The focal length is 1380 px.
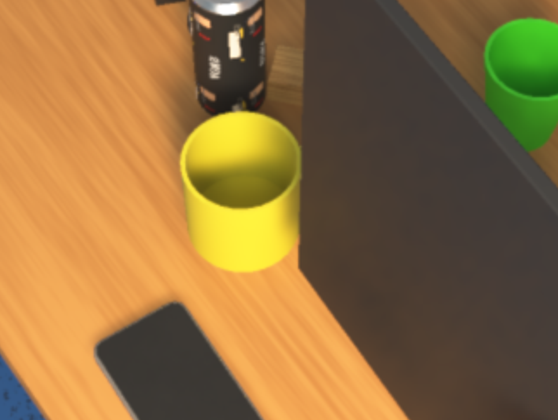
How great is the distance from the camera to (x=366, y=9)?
0.60 m

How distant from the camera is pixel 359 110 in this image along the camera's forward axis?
26.17 inches

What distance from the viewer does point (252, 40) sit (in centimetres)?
97.7

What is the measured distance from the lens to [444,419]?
2.529 feet

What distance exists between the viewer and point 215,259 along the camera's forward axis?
3.215 feet

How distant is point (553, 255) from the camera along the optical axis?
0.55 meters

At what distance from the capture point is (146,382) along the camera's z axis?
3.061 feet
